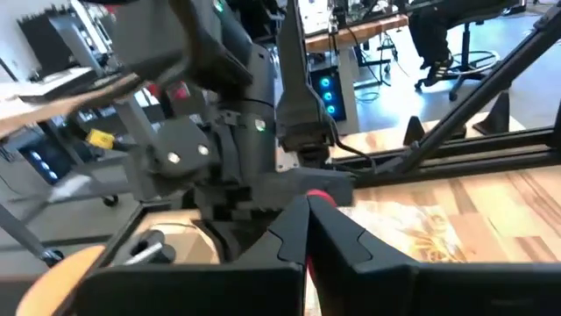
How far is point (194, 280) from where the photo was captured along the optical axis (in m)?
0.034

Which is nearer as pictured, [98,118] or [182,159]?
[182,159]

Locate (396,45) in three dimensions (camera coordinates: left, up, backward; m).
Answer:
(-1.229, 1.238, -3.035)

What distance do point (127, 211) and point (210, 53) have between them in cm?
236.3

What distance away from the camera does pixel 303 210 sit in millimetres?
89

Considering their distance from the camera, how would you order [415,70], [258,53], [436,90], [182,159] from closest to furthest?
[182,159], [258,53], [436,90], [415,70]

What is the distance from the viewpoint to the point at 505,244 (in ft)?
1.078

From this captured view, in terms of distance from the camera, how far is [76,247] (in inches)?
78.08

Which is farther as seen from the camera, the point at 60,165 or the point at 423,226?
the point at 60,165

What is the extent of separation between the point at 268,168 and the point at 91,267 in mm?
444

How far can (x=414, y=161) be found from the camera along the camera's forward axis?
17.09 inches

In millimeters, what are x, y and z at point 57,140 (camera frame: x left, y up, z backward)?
(1606, 146, -2005)

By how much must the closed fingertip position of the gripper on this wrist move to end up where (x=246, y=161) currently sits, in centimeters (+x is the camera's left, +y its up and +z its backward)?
(3.5, 1.9, -9.2)

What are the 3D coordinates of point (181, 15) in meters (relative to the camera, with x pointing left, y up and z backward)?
(0.053, 0.076, -0.148)

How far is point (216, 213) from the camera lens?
0.206 meters

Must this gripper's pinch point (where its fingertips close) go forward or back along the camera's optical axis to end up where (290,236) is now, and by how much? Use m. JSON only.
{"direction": "back", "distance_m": 0.039}

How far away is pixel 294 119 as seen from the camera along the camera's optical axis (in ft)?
1.405

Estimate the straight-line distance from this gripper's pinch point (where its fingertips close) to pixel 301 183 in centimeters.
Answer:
4.2

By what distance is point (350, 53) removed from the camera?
1989mm

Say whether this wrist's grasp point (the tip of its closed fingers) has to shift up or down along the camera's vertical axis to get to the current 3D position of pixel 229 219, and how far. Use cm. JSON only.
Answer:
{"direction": "down", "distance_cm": 2.4}

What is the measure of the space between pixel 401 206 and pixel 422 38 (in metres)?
2.210

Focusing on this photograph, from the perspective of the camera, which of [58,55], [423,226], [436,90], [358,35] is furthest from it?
[58,55]

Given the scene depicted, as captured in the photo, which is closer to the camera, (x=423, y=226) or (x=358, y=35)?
(x=423, y=226)

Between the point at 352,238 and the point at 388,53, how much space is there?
3.325 m

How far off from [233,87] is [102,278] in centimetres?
18.7

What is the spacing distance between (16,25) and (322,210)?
4910mm

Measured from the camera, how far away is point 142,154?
166 millimetres
